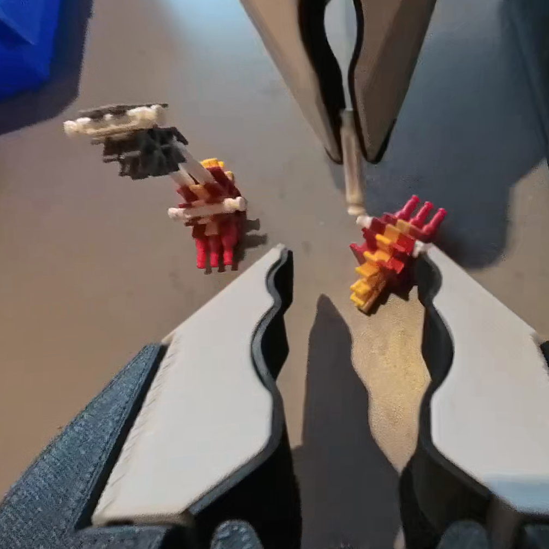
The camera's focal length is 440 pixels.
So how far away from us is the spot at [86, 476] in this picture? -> 7.2 cm
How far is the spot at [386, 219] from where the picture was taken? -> 16.3 cm
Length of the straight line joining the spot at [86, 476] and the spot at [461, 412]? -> 6.1 cm
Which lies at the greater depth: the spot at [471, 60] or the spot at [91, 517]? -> the spot at [471, 60]
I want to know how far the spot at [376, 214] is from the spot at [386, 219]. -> 2.2 cm
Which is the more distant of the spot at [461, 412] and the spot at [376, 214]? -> the spot at [376, 214]
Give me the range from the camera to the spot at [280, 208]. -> 20.4 cm
